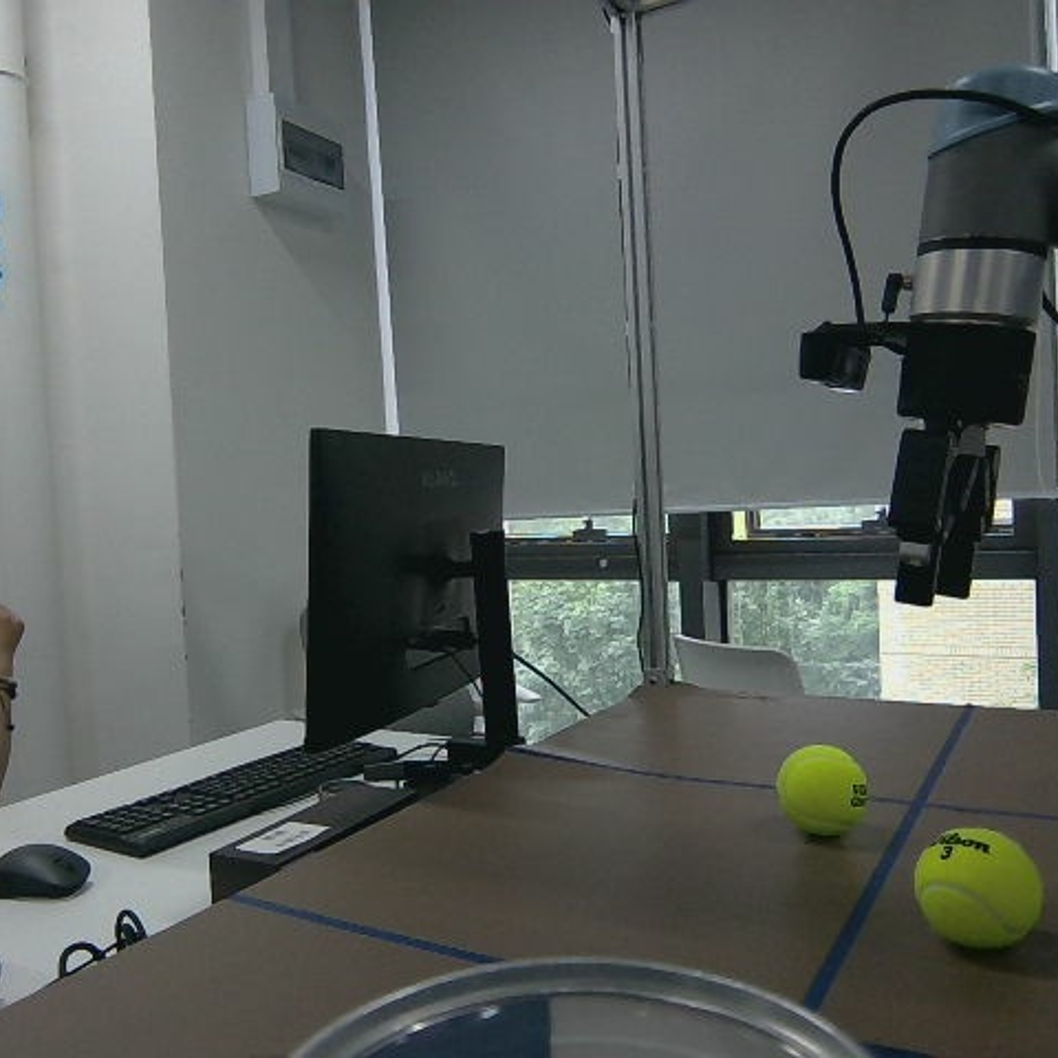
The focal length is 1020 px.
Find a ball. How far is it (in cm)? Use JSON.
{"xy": [979, 891], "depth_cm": 57.7}
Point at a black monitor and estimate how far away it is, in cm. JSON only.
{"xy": [406, 545], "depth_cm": 115.1}
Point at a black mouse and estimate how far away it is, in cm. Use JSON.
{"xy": [49, 871], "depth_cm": 101.8}
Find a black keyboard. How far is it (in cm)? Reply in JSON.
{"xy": [150, 825], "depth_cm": 116.7}
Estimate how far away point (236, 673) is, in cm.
241.7
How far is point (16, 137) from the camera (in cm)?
230.0
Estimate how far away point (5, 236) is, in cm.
229.2
